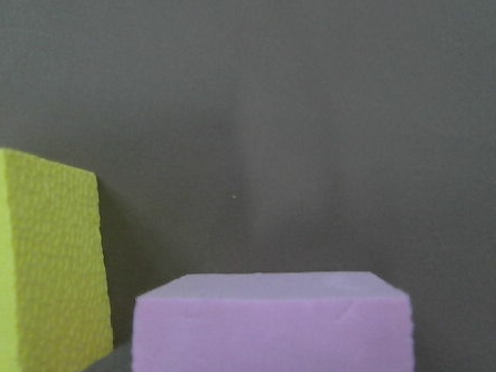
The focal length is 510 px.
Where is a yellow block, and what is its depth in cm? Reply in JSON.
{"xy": [8, 305], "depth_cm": 12.0}
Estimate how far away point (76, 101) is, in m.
0.191
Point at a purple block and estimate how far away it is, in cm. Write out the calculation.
Pixel: (258, 332)
Opposite edges: (134, 332), (411, 332)
Size in pixels = 411 − 134 = 277 px
Actual size ≈ 6.2 cm
Depth = focal length × actual size ÷ size in pixels = 510 × 6.2 ÷ 277 = 11.4 cm
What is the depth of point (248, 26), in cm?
19.3
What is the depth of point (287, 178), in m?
0.182
